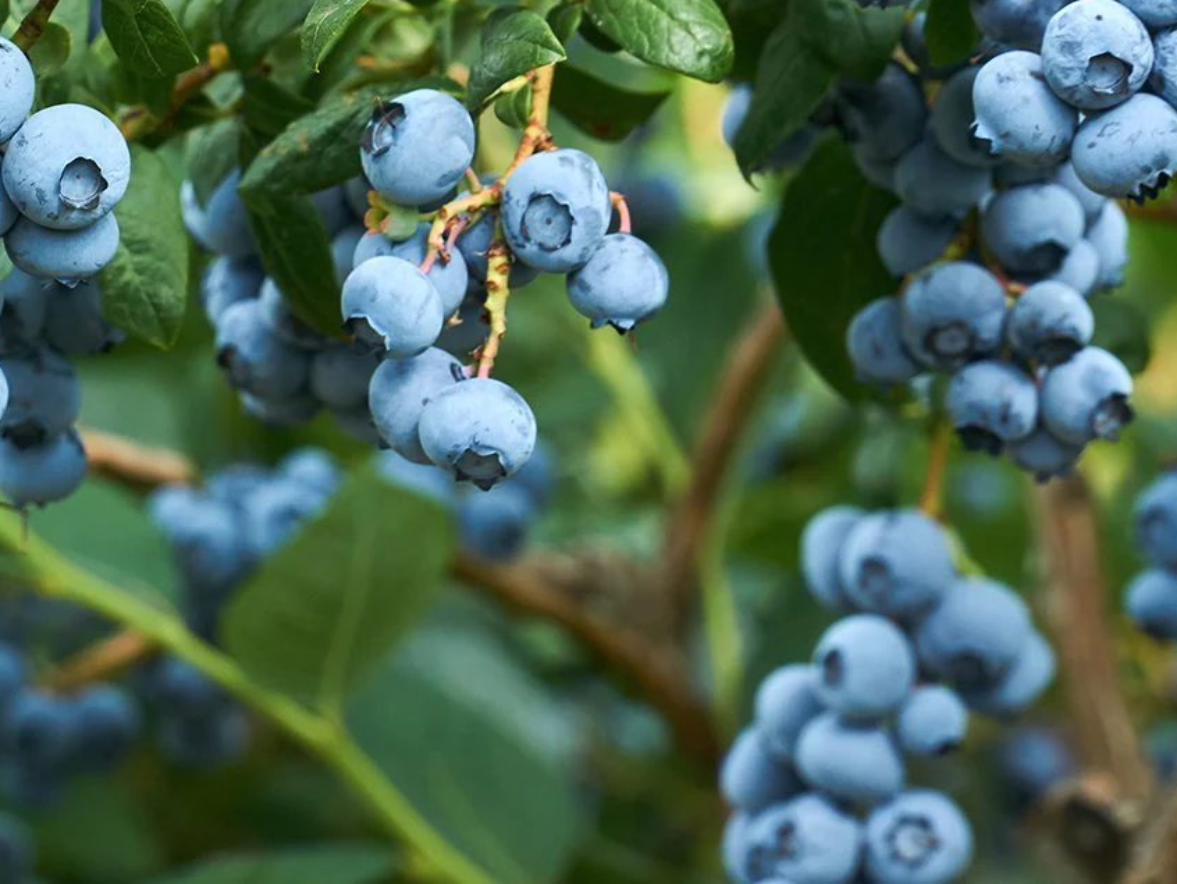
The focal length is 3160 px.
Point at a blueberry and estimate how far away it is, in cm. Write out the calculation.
Location: (67, 166)
Endpoints: (22, 213), (111, 123)
Span in the image = √((111 - 22)² + (213 - 123)²) = 127 px
Physical span ≈ 1.7 cm
Depth = focal length × physical span / span in the image = 3160 × 1.7 / 127 = 42.3 cm
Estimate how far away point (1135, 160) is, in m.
0.429
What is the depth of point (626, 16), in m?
0.442
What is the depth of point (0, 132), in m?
0.414
